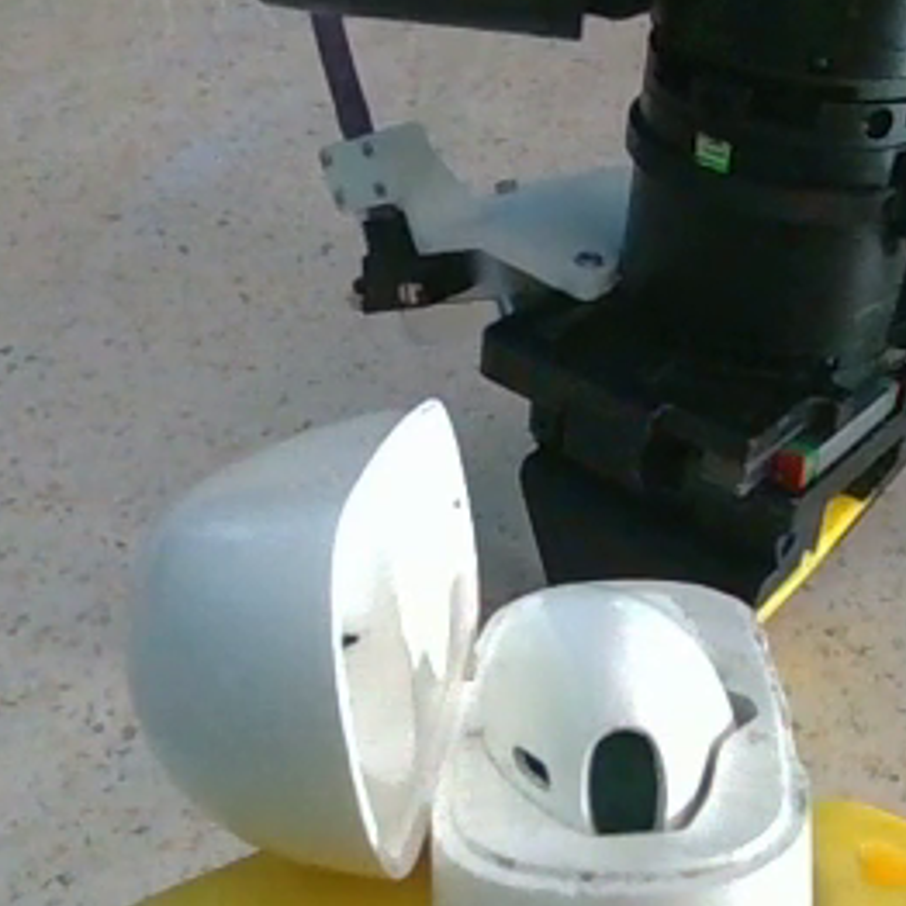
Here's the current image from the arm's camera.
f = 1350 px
Suppose the left side of the image were blacked out. Would the white earbud located at 606,714 be hidden? Answer: no
Going sideways from the right border of the picture to the lid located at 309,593, would the path cross the white earbud located at 606,714's horizontal position? Answer: yes
